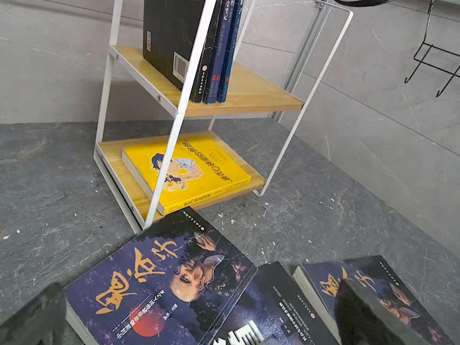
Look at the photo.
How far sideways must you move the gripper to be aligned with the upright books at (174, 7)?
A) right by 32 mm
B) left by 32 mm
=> B
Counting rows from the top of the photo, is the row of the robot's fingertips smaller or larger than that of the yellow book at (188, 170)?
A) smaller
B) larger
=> B
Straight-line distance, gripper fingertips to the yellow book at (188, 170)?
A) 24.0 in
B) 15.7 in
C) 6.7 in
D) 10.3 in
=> B
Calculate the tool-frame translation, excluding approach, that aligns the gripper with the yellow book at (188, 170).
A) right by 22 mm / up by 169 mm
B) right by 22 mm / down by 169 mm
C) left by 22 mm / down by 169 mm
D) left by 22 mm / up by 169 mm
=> C
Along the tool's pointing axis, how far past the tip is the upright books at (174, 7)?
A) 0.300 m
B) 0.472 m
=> A
